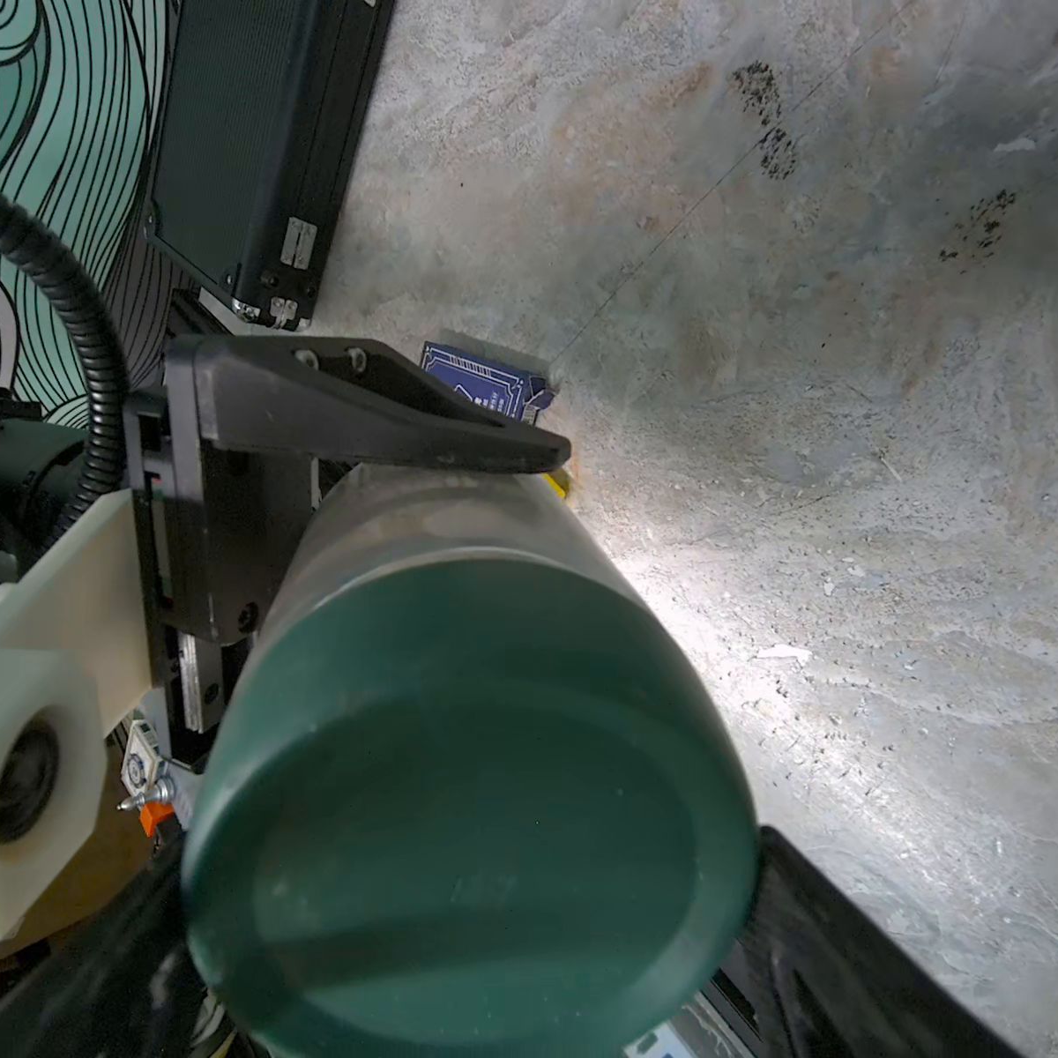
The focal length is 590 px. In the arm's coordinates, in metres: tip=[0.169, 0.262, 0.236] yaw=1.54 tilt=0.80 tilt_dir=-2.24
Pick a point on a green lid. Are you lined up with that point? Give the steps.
Green lid: at (473, 825)
Spot straight below the gripper: (468, 861)
Error right in the image ≈ 0.014 m
Error up in the image ≈ 0.016 m
Image right, in the arm's axes = (cos(yaw), sin(yaw)) = (cos(1.54), sin(1.54)) = (0.031, 1.000)
Image up, in the arm's axes = (-sin(yaw), cos(yaw)) = (-1.000, 0.031)
Move = error right × image right + error up × image up = 0.014 × (0.031, 1.000) + 0.016 × (-1.000, 0.031) = (-0.016, 0.014) m
Target = tip + move = (0.169, 0.262) + (-0.016, 0.014) = (0.153, 0.276) m
Length of the move = √((-0.016)² + 0.014²) = 0.021 m
Lined up (within 0.02 m)? 0.021 ≥ 0.02, so no
